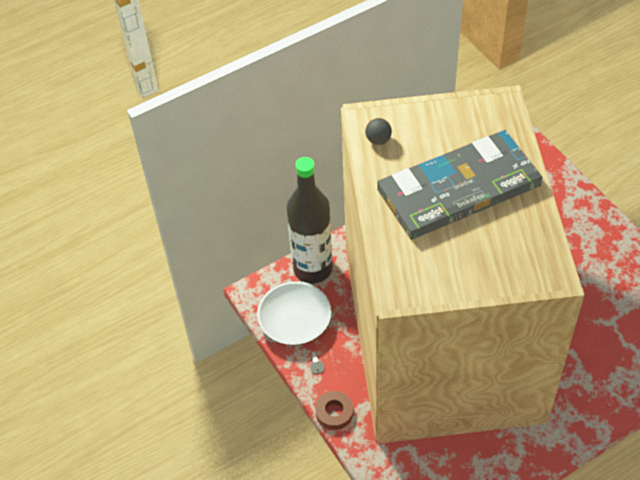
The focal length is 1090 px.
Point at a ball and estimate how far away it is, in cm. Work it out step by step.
Pixel: (378, 131)
Edges: (365, 131), (391, 131)
Apparent size = 391 - 365 = 26 px
Real size: about 4.0 cm
Depth = focal length * real size / apparent size = 1090 * 4.0 / 26 = 167.7 cm
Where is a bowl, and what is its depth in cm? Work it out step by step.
Pixel: (294, 313)
Edges: (258, 313), (330, 313)
Apparent size = 330 - 258 = 72 px
Real size: about 13.0 cm
Depth = focal length * real size / apparent size = 1090 * 13.0 / 72 = 196.8 cm
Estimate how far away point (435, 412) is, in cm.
176.6
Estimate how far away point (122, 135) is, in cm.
318.2
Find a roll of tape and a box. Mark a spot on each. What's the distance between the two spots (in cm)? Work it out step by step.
Roll of tape: at (334, 400), depth: about 186.9 cm
Box: at (458, 184), depth: about 162.3 cm
Difference in the image plane: about 40.2 cm
Depth difference = 186.9 - 162.3 = 24.6 cm
Straight-line distance = sqrt(difference in the image plane^2 + depth difference^2) = sqrt(40.2^2 + 24.6^2) = 47.1 cm
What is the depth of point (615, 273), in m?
2.02
